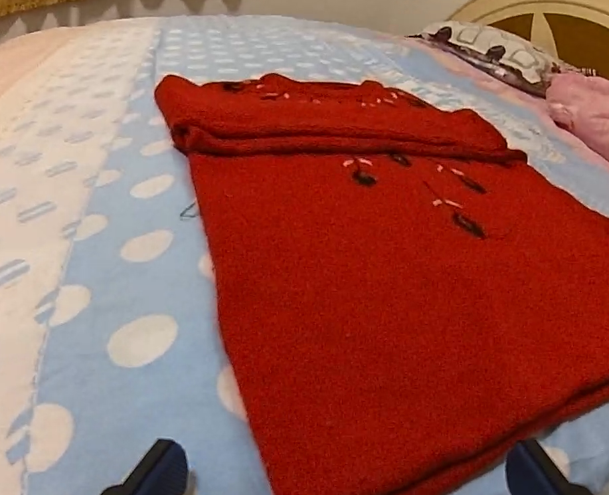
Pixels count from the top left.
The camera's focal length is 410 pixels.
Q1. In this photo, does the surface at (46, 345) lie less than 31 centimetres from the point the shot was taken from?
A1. Yes.

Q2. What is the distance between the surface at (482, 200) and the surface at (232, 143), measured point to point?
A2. About 20.2 centimetres.

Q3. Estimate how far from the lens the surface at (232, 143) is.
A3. About 32.1 centimetres.

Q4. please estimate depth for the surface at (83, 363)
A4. About 14.2 centimetres.

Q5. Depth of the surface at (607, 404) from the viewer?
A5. About 13.6 centimetres.

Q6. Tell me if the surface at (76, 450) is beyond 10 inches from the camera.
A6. No.

